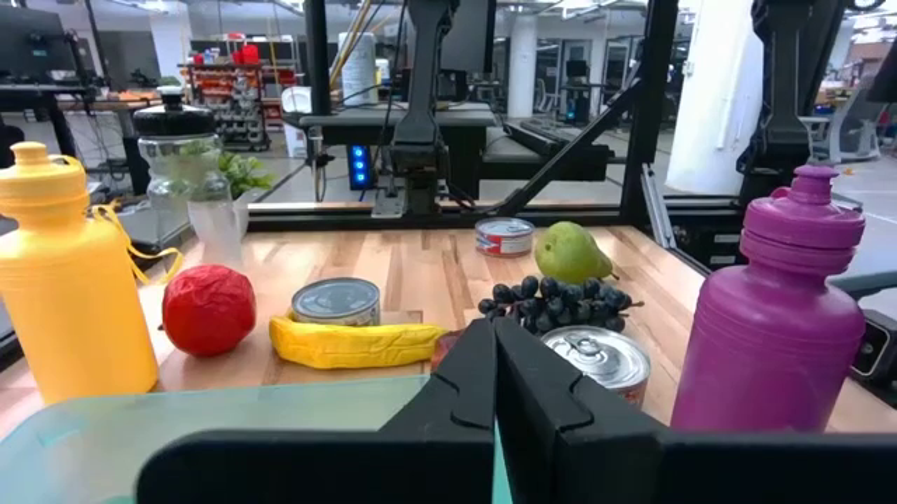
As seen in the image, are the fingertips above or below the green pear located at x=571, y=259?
Below.

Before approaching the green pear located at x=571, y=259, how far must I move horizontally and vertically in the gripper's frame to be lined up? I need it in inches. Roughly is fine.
Right by 5 in, down by 5 in.

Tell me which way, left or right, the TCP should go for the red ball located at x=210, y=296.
Left.

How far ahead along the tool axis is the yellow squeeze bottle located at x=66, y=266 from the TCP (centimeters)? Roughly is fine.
About 18 cm.

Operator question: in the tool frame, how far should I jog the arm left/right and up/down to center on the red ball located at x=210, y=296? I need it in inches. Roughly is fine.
Left by 9 in, down by 4 in.

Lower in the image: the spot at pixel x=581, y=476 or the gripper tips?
The spot at pixel x=581, y=476.

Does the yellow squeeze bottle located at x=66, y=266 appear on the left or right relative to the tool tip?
Left.

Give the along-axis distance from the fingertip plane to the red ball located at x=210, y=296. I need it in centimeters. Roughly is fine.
About 25 cm.

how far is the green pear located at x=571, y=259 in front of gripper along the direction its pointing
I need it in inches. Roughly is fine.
About 16 in.

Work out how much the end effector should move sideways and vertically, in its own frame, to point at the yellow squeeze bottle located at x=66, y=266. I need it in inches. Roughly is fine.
Left by 10 in, down by 2 in.

